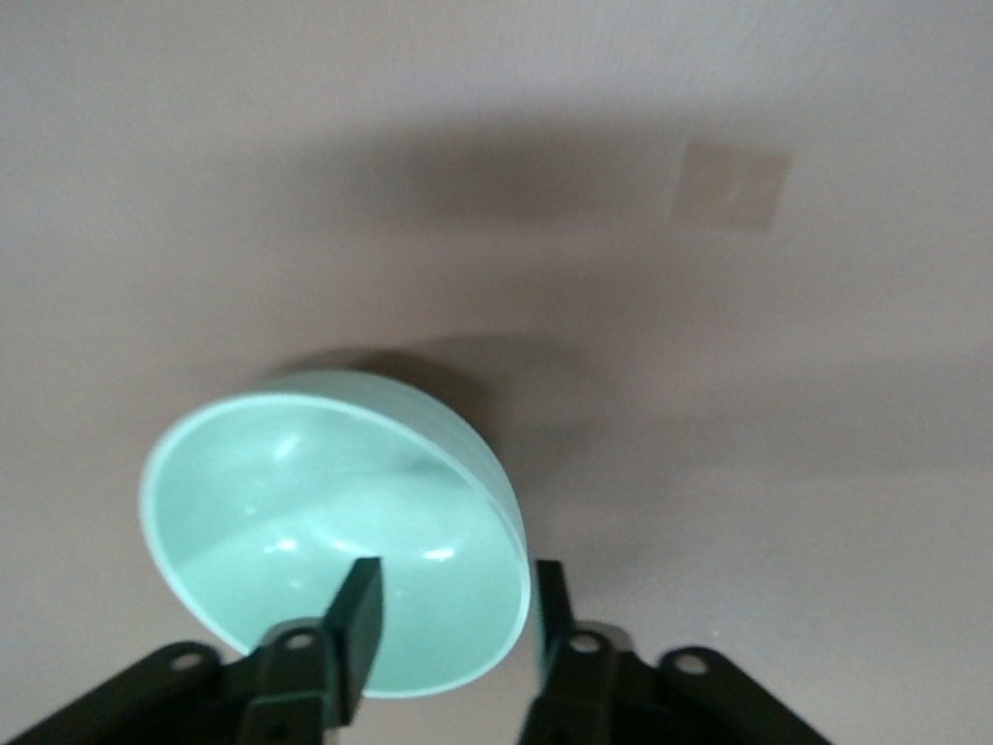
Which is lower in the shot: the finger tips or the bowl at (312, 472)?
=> the finger tips
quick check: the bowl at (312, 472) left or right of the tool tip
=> left
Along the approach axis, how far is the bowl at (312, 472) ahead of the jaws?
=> approximately 7.3 centimeters
